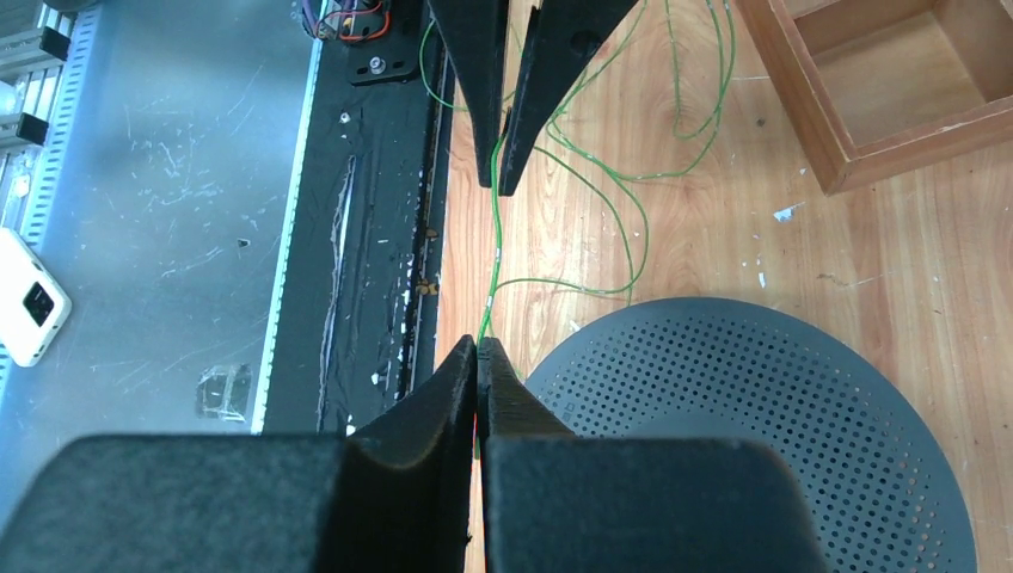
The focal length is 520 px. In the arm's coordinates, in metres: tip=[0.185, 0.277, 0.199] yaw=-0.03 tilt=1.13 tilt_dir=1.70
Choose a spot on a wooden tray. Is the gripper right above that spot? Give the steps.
Wooden tray: pixel (891, 68)
Going straight down, the gripper lands at: (568, 376)
Error right in the picture ≈ 0.186 m
Error up in the picture ≈ 0.177 m
Picture right, in the arm's axes = (cos(yaw), sin(yaw)) = (cos(-0.03), sin(-0.03)) = (1.000, -0.030)
Picture up, in the arm's axes = (-sin(yaw), cos(yaw)) = (0.030, 1.000)
Move = error right × picture right + error up × picture up = 0.186 × (1.000, -0.030) + 0.177 × (0.030, 1.000) = (0.191, 0.171) m
New position = tip + move = (0.185, 0.277) + (0.191, 0.171) = (0.376, 0.448) m
Distance to move = √(0.191² + 0.171²) = 0.256 m
Lined up (within 0.02 m)? 0.256 ≥ 0.02, so no
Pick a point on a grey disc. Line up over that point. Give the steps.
Grey disc: pixel (687, 367)
Going straight down, the gripper lands at: (568, 376)
Error right in the picture ≈ 0.058 m
Error up in the picture ≈ 0.003 m
Picture right, in the arm's axes = (cos(yaw), sin(yaw)) = (cos(-0.03), sin(-0.03)) = (1.000, -0.030)
Picture up, in the arm's axes = (-sin(yaw), cos(yaw)) = (0.030, 1.000)
Move = error right × picture right + error up × picture up = 0.058 × (1.000, -0.030) + 0.003 × (0.030, 1.000) = (0.058, 0.001) m
New position = tip + move = (0.185, 0.277) + (0.058, 0.001) = (0.243, 0.278) m
Distance to move = √(0.058² + 0.001²) = 0.058 m
Lined up before the move (within 0.02 m)? 0.058 ≥ 0.02, so no
